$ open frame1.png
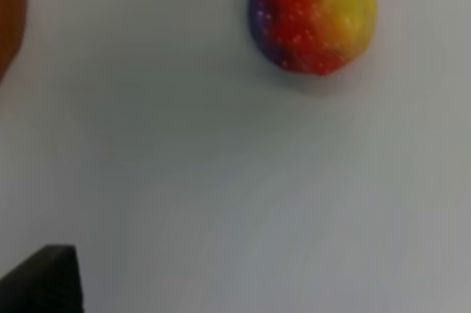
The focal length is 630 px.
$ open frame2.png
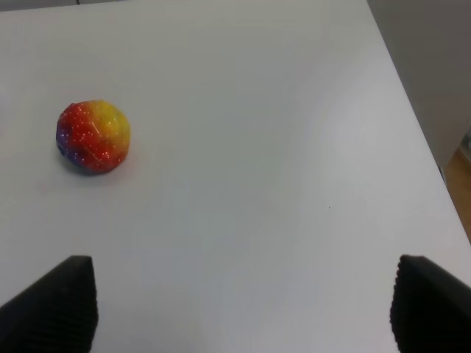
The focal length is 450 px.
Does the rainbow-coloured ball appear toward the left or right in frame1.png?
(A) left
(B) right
(B) right

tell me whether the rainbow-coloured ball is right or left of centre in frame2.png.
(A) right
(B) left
(B) left

